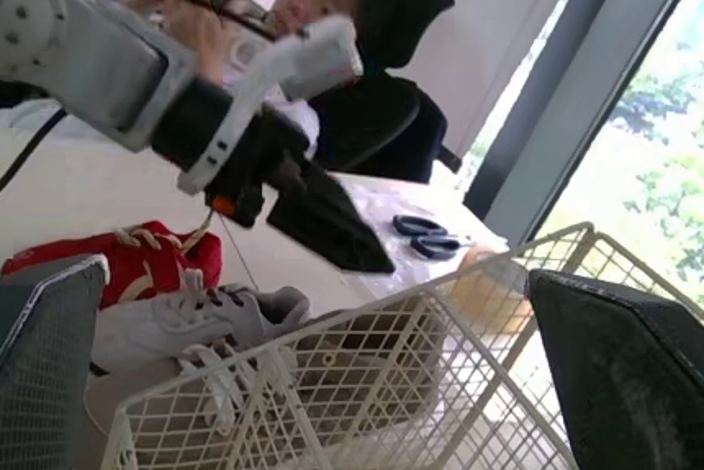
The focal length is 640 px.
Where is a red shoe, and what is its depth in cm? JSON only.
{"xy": [149, 257], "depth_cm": 45.6}
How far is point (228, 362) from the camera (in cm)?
29.4
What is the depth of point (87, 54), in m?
0.31
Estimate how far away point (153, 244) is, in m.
0.45
